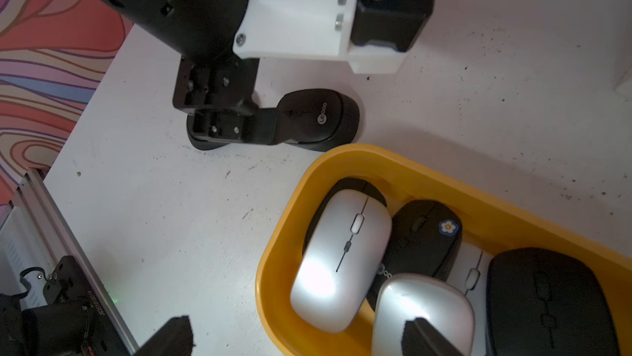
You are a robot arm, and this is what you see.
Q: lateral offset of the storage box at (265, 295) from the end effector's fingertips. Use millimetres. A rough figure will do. Probably 32 millimeters left.
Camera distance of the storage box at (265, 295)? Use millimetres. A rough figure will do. Approximately 210 millimeters.
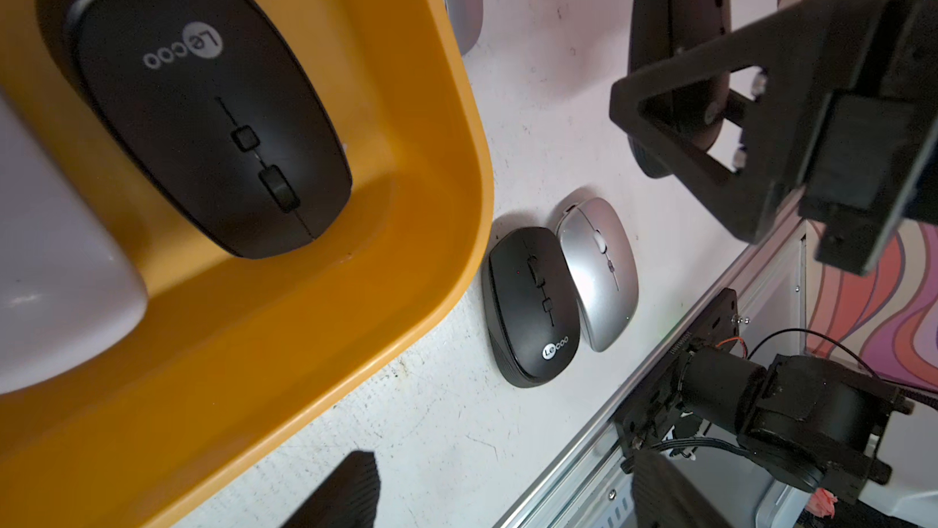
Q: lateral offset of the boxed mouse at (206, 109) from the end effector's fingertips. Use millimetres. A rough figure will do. Probably 90 millimeters left.
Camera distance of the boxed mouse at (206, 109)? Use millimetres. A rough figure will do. Approximately 117 millimeters.
